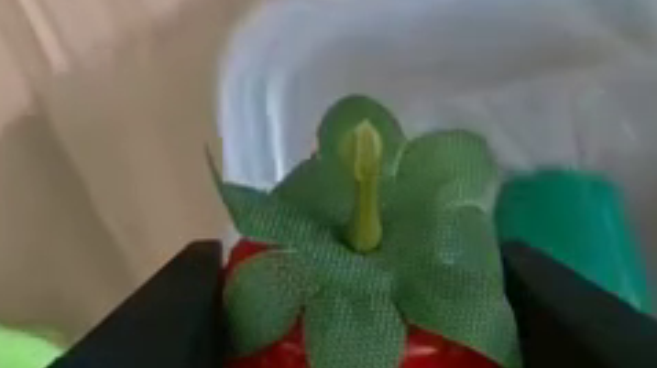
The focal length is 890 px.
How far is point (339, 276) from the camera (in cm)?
9.2
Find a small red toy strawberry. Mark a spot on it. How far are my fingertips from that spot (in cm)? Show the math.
Where the fingertips would meet: pixel (370, 281), depth ~ 10.9 cm
Small red toy strawberry: pixel (366, 308), depth ~ 9.0 cm
Forward = object depth - fingertip depth = 9.0 - 10.9 = -1.9 cm
Right of the fingertips ~ -0.2 cm
Down from the fingertips ~ 0.0 cm
Distance = sqrt(forward**2 + right**2 + down**2) = sqrt((-1.9)**2 + (-0.2)**2 + 0.0**2) = 1.9 cm
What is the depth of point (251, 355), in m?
0.091
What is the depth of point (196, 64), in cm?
29.7
